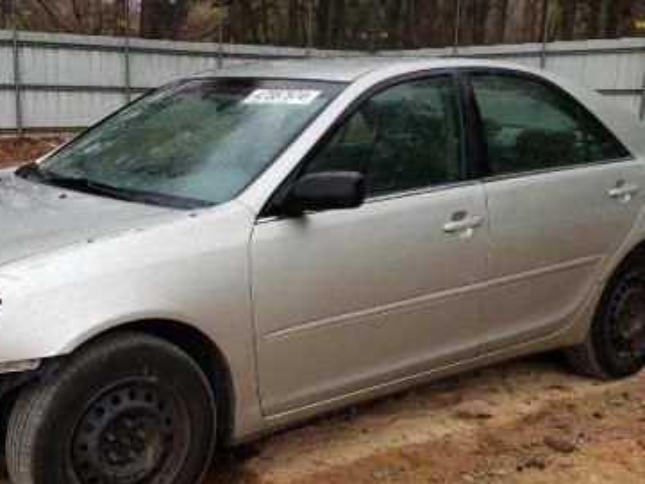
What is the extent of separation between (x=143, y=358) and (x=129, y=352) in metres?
0.06

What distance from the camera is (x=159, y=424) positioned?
2.85m

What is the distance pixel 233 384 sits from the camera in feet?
9.90

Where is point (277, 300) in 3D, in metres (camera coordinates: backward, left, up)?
(-3.08, 0.16, -0.21)

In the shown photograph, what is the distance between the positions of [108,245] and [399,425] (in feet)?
5.84

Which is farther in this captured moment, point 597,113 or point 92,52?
point 92,52

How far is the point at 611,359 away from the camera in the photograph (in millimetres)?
4630

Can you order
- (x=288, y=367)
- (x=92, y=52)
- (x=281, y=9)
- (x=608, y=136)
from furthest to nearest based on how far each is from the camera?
1. (x=281, y=9)
2. (x=92, y=52)
3. (x=608, y=136)
4. (x=288, y=367)

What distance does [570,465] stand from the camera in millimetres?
3668

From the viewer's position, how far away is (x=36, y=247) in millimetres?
2691

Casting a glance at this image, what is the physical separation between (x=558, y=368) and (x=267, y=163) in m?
2.38

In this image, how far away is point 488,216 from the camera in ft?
12.5

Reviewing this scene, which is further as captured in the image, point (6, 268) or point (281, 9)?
point (281, 9)

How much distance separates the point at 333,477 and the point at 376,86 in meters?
1.56

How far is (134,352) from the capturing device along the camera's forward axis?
2.71 metres

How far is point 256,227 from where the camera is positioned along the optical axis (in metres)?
3.05

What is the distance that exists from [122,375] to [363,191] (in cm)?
108

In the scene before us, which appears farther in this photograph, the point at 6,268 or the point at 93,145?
the point at 93,145

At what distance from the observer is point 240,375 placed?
3.02 m

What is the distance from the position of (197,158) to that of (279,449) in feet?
4.12

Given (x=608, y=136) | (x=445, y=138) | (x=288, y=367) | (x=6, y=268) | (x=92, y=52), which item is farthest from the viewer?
(x=92, y=52)

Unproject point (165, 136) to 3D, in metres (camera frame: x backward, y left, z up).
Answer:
(-3.64, 0.65, 0.44)

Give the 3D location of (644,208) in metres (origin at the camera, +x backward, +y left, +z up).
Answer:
(-4.54, -1.57, 0.16)
